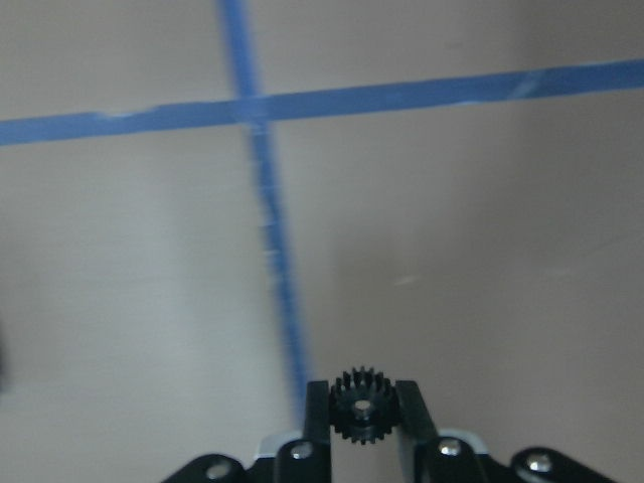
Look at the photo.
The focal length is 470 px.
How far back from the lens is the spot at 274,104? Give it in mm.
about 183 millimeters

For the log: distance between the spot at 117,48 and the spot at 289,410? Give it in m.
about 0.171 meters

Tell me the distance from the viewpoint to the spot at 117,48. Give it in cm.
about 18.3 centimeters

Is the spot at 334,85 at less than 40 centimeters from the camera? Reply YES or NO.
YES

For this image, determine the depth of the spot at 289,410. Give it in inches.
about 8.6 inches

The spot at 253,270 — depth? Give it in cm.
about 20.2 centimeters

